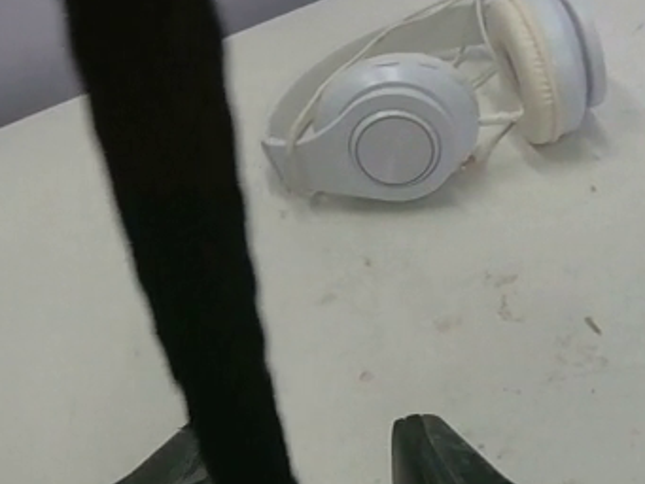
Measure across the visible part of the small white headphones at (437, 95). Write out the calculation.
True size ≈ 19.1 cm
Opposite edges: (273, 166), (595, 29)
Size in the image = √((595 - 273)² + (166 - 29)²) = 350 px
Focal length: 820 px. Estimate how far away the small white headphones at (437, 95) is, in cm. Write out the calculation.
Distance = focal length · true size / size in the image = 820 · 19.1 / 350 = 44.7 cm
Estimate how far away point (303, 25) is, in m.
0.632
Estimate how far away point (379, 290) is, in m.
0.434
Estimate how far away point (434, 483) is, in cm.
10.7
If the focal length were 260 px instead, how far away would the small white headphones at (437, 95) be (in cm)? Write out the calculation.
Distance = focal length · true size / size in the image = 260 · 19.1 / 350 = 14.2 cm
